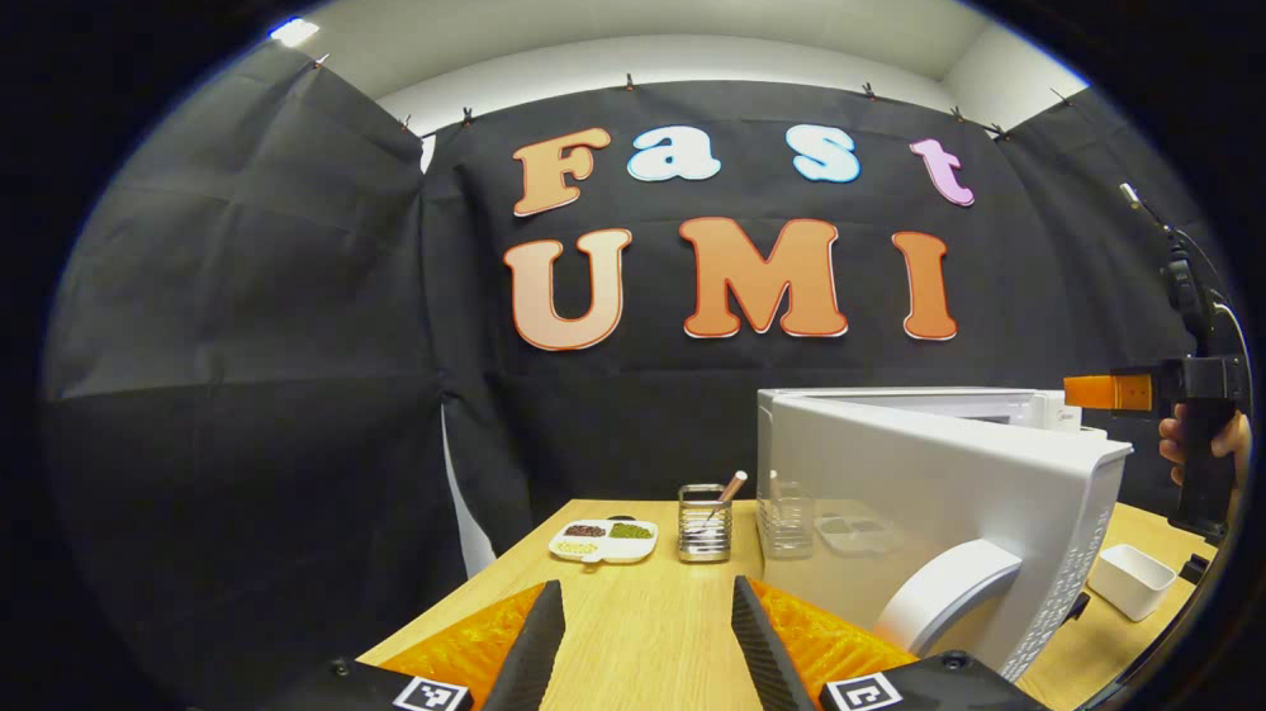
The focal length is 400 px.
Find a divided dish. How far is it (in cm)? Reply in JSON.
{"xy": [603, 541], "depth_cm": 61.0}
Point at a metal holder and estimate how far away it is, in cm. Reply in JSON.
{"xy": [703, 524], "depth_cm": 57.7}
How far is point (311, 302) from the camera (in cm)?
55.9
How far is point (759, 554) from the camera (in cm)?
56.2
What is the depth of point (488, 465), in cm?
102.3
